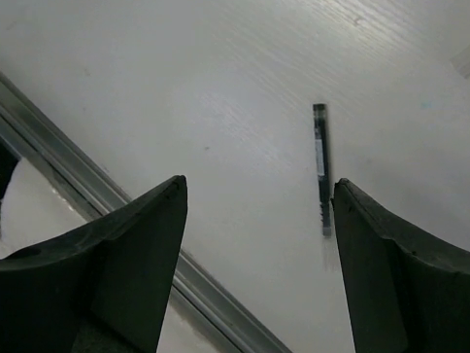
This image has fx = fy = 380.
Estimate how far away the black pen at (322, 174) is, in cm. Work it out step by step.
Actual size ≈ 11.2 cm
Endpoints: (319, 104), (326, 237)
Size in the image = √((326 - 319)² + (237 - 104)²) = 133 px
Depth = focal length · actual size / size in the image = 380 · 11.2 / 133 = 32.0 cm
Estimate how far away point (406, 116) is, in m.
0.283
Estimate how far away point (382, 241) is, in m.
0.084
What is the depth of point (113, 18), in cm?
38.0
